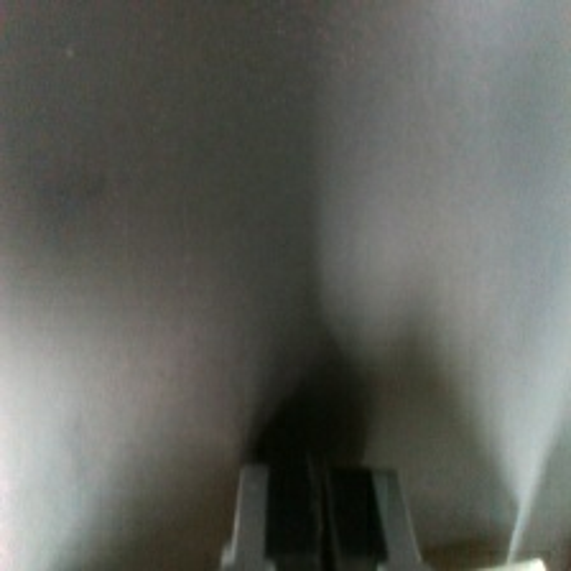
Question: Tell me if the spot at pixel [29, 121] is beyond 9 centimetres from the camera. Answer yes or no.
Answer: no

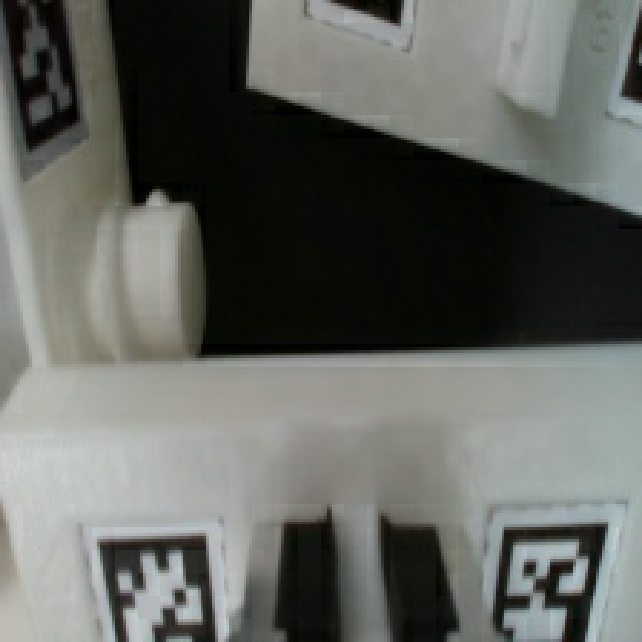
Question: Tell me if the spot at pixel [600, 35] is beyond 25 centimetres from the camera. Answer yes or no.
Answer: no

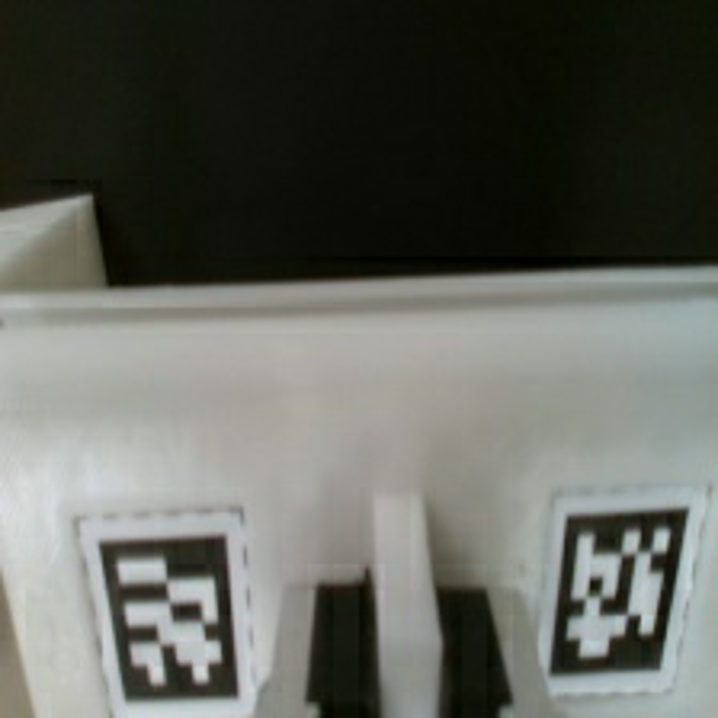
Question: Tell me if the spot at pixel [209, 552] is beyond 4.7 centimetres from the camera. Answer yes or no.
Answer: yes

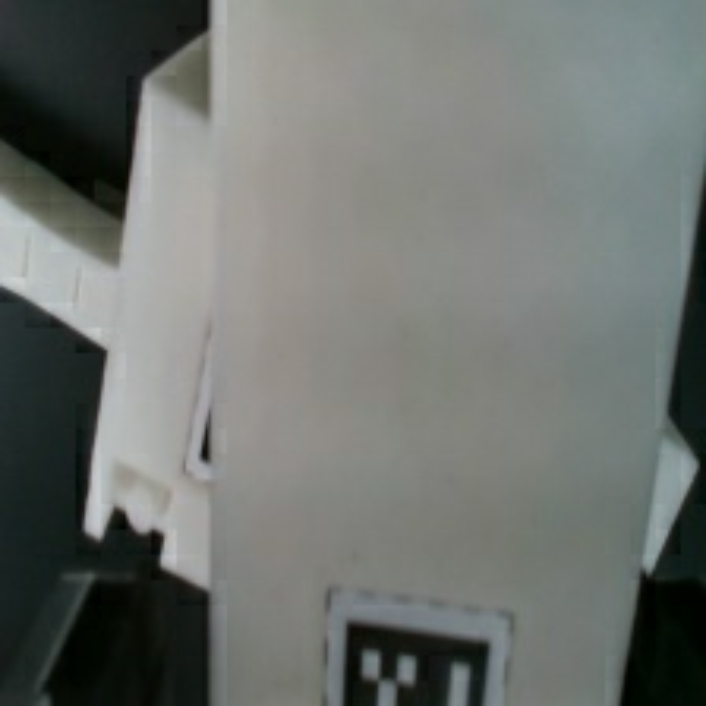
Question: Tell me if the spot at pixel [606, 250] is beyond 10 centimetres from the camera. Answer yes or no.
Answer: no

